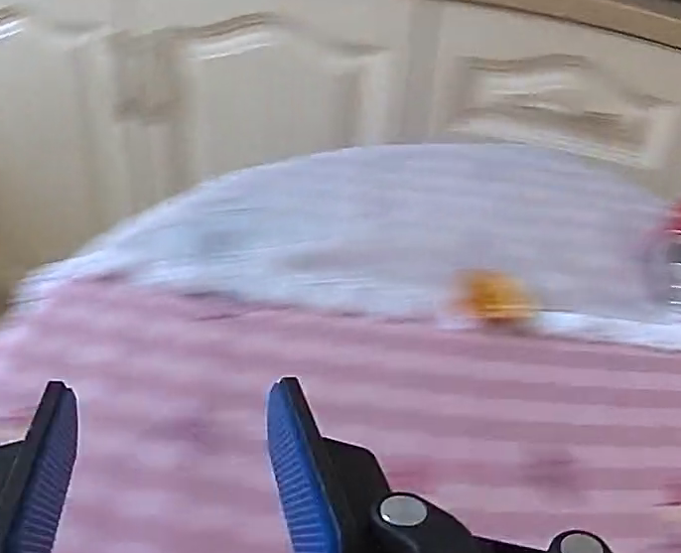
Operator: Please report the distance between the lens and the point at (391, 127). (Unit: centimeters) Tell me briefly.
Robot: The point at (391, 127) sits 81.2 centimeters from the camera.
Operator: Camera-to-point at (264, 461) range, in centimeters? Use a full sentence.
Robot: Measured from the camera, the point at (264, 461) is 23.9 centimeters away.
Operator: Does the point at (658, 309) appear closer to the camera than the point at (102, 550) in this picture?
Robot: no
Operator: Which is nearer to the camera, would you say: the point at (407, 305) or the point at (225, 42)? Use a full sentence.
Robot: Between the point at (407, 305) and the point at (225, 42), the one that comes first in depth is the point at (407, 305).
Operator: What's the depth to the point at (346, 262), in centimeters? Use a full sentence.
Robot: From where the picture was taken, the point at (346, 262) is about 34.2 centimeters away.
